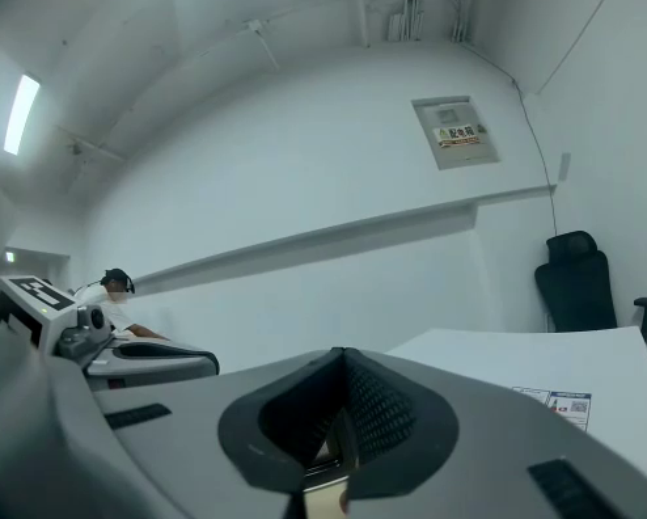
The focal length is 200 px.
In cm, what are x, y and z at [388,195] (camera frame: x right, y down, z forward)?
(34.7, -34.5, 99.8)

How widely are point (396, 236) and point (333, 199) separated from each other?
42.7 cm

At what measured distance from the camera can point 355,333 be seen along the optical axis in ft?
3.71

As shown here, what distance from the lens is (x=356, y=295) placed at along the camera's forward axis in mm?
1146

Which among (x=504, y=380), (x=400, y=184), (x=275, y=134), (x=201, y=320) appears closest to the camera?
(x=504, y=380)

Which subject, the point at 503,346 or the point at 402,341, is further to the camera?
the point at 402,341

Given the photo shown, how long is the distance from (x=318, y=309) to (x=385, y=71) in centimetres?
175.5

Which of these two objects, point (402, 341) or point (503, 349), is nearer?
point (503, 349)

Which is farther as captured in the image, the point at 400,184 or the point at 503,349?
the point at 400,184

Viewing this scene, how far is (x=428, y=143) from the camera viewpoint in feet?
3.15

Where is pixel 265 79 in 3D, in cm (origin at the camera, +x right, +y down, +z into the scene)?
(-54.3, -154.4, 132.3)

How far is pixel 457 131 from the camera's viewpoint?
93.3 cm

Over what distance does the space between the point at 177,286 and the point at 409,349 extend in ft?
6.00

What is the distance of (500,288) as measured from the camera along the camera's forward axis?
2.833ft

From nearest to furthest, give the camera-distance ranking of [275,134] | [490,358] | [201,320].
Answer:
[490,358]
[275,134]
[201,320]

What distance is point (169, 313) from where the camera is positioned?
1.52m

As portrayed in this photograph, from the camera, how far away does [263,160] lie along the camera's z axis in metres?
1.22

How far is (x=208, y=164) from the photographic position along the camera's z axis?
1361mm

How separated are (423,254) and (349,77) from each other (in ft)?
4.51

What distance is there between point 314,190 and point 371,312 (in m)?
0.79

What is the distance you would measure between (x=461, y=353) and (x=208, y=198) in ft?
5.32

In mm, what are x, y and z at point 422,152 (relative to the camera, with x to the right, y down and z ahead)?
(561, -618, 963)

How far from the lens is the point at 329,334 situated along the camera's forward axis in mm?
1170
